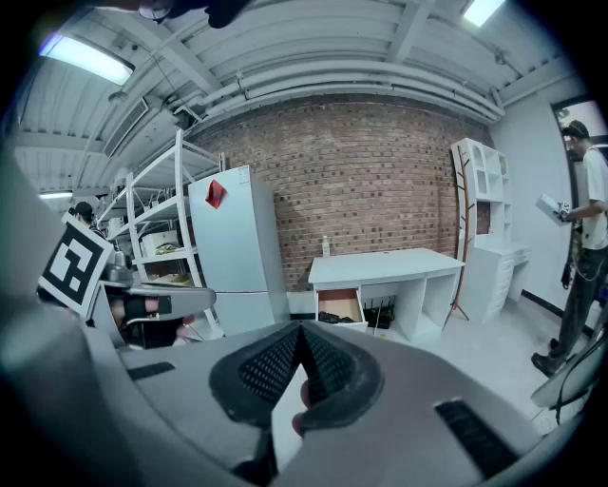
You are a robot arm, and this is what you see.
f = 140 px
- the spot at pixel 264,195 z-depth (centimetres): 106
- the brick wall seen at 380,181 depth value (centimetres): 124
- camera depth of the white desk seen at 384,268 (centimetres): 95
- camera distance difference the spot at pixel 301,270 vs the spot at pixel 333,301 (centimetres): 49
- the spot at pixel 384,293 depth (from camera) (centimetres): 134
